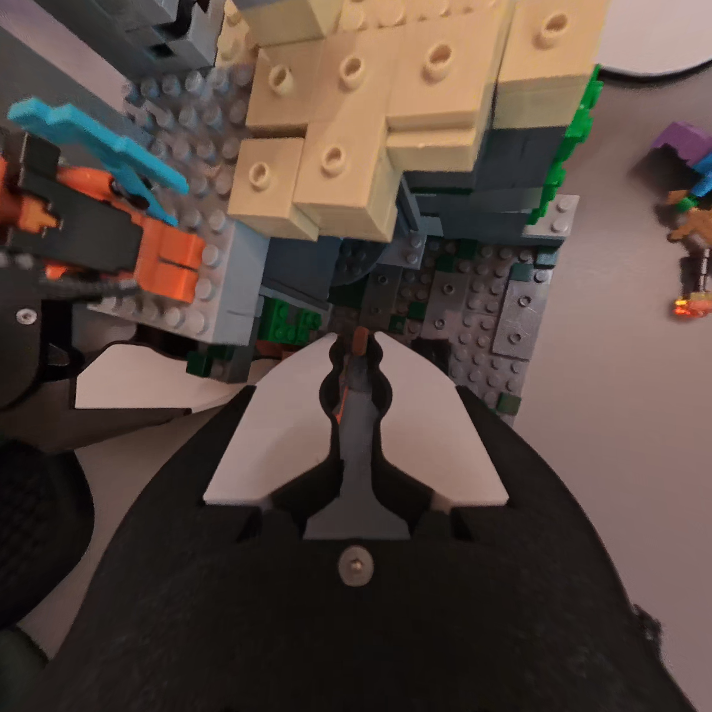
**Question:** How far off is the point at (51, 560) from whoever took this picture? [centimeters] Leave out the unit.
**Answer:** 21.9

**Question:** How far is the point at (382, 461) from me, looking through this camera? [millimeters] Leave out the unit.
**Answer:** 71

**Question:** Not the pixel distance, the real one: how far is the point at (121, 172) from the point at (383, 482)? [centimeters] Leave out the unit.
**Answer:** 7.9

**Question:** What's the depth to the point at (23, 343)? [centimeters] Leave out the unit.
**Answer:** 10.8

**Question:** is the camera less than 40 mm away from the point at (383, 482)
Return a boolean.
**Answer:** false

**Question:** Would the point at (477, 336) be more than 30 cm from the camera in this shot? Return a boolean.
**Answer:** false

